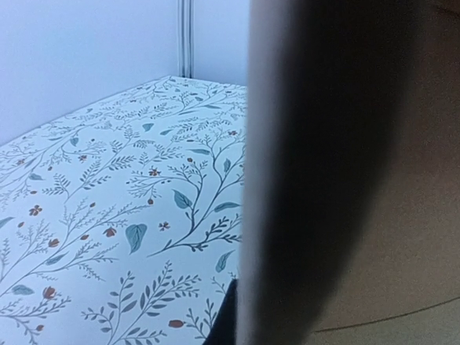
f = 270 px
### Quick sanity check: is the flower-patterned table cover at (121, 192) closer than 12cm to the end effector tips? (yes/no)
no

